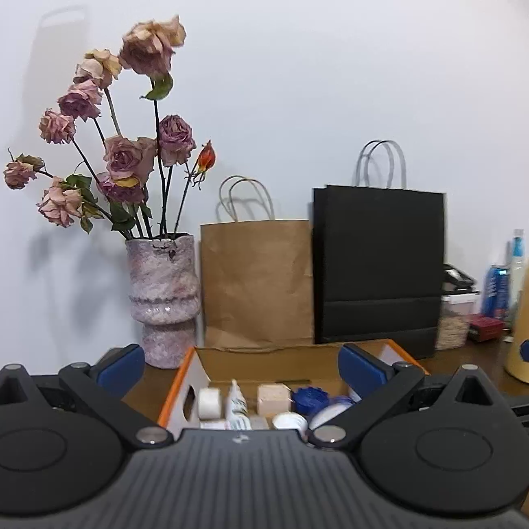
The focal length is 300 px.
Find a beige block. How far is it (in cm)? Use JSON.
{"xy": [273, 399], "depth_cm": 37.6}
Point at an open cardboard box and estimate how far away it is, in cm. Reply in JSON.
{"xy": [276, 358], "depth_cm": 46.5}
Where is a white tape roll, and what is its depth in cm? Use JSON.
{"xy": [210, 401], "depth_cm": 35.9}
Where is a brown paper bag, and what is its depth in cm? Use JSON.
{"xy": [256, 280], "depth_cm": 54.6}
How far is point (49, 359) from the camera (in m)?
0.662
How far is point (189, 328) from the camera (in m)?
0.547
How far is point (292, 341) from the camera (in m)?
0.540
